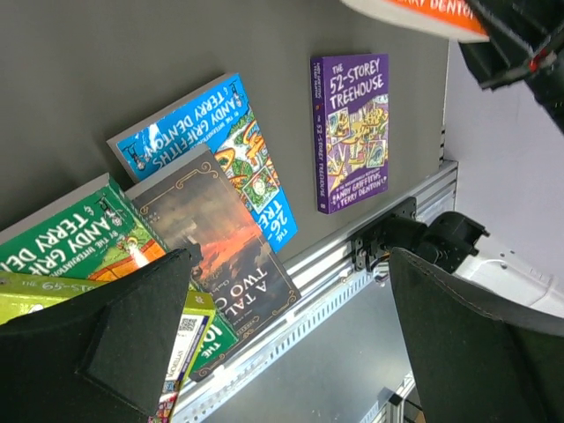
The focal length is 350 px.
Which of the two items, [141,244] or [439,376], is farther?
[141,244]

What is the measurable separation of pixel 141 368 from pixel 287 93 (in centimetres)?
34.1

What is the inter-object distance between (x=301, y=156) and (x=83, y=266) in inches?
10.75

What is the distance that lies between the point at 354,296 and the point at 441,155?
0.367m

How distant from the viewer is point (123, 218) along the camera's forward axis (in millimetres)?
232

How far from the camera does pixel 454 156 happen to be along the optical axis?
2.593 ft

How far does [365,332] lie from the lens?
26.01 inches

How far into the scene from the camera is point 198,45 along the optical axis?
11.95 inches

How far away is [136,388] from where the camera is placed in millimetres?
99

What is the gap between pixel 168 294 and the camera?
12.4 cm

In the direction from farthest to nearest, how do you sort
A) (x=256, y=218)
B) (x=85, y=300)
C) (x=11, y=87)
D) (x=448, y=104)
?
1. (x=448, y=104)
2. (x=256, y=218)
3. (x=11, y=87)
4. (x=85, y=300)

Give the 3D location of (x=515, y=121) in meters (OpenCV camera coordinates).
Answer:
(0.454, -0.180, 0.676)

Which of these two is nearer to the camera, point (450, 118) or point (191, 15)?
point (191, 15)

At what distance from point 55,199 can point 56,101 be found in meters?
0.071

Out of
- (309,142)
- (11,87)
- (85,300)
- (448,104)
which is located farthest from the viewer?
(448,104)

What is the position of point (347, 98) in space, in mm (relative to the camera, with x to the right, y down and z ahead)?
(77, -144, 434)

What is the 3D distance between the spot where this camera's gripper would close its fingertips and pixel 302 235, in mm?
318

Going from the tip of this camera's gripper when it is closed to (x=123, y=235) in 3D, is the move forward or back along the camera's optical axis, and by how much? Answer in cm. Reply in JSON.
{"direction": "forward", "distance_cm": 8.8}

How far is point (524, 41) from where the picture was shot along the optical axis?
279 millimetres

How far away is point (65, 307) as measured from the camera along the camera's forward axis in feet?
0.281

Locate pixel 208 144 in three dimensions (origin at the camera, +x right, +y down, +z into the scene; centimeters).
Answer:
(-7.0, -6.1, 30.9)

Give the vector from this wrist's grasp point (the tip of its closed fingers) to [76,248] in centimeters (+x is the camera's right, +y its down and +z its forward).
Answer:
(-14.1, 0.5, 7.7)

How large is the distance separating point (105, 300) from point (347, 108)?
40.1 cm

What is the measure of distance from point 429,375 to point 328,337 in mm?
490

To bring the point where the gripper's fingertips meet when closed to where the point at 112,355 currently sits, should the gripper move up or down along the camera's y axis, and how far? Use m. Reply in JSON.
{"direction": "down", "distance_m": 0.017}

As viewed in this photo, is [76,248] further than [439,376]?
Yes

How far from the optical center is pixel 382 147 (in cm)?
50.8
